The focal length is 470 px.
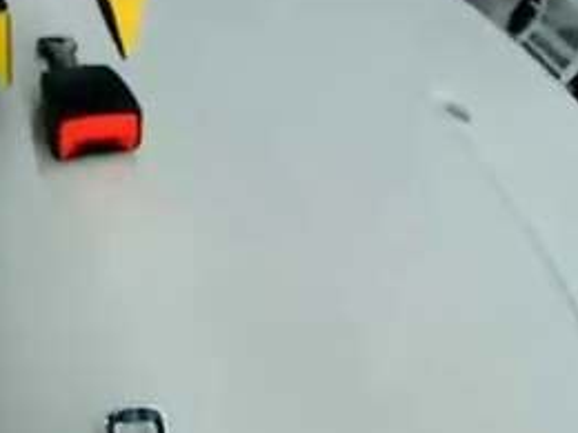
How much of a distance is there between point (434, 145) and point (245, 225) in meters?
0.22

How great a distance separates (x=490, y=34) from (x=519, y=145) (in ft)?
1.71

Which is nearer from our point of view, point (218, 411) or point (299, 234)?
point (218, 411)

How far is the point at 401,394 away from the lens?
0.680ft

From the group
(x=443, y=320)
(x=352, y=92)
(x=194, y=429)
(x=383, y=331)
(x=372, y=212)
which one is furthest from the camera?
(x=352, y=92)

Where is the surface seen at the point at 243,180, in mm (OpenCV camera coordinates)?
(-25, -20, 265)

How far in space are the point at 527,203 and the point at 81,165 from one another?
367 millimetres

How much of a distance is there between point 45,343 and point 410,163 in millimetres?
278

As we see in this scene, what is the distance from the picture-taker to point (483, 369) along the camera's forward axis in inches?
9.41

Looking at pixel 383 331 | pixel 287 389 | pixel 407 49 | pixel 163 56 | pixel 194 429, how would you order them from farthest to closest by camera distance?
pixel 407 49 > pixel 163 56 > pixel 383 331 > pixel 287 389 > pixel 194 429

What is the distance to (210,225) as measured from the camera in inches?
9.20

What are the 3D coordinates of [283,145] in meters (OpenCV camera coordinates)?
(-0.002, -0.046, 0.303)

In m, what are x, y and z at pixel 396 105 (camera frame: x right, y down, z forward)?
(0.100, -0.101, 0.409)

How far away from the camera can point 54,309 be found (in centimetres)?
17.3

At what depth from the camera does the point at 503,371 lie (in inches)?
9.64

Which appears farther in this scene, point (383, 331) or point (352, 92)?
point (352, 92)

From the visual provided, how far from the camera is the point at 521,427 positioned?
225 millimetres

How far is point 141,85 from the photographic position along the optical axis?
11.97 inches

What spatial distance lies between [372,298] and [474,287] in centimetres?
8.6

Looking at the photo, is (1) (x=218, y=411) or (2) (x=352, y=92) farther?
(2) (x=352, y=92)

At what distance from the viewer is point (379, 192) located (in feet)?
1.00

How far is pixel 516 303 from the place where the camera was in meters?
0.29

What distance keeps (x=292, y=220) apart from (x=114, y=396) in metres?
0.14
